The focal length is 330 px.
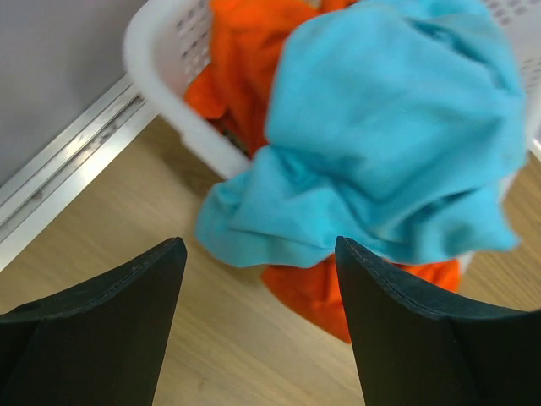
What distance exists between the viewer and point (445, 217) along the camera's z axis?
14.9cm

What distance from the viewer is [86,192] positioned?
254 millimetres

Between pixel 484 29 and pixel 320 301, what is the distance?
0.176 meters

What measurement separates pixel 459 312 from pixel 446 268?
0.509 feet

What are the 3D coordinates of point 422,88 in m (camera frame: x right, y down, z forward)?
(0.070, -0.056, 0.153)

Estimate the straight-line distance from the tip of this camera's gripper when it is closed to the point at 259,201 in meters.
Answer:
0.030

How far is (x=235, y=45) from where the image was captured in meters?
0.210

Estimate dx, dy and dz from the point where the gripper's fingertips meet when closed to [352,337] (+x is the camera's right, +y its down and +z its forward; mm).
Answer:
(35, 31, -29)

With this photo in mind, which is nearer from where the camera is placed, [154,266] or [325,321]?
[154,266]

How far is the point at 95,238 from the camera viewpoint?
0.253m

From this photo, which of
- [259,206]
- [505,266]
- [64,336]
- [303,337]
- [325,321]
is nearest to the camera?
[64,336]

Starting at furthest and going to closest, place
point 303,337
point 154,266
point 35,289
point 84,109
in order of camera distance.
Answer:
point 303,337 → point 84,109 → point 35,289 → point 154,266

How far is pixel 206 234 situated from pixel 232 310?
0.109m

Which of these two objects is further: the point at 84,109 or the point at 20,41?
the point at 84,109

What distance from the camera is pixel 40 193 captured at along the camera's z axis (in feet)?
0.829

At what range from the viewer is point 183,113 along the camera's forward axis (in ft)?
0.589

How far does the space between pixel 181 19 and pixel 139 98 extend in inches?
4.26

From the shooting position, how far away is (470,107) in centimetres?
14.6

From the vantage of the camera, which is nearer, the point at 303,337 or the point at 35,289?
the point at 35,289

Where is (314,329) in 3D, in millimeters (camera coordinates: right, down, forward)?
(38, 112, 304)

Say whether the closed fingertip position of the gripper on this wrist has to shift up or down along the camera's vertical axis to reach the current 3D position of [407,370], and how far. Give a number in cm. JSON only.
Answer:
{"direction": "down", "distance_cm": 2.0}

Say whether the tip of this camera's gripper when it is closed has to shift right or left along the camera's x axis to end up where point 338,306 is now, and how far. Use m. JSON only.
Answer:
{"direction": "right", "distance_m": 0.043}

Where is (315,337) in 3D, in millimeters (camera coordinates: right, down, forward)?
(40, 119, 304)

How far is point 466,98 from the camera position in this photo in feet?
0.482

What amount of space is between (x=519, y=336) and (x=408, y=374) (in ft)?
0.113

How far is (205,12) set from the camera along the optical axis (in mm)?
214

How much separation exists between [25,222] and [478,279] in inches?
17.56
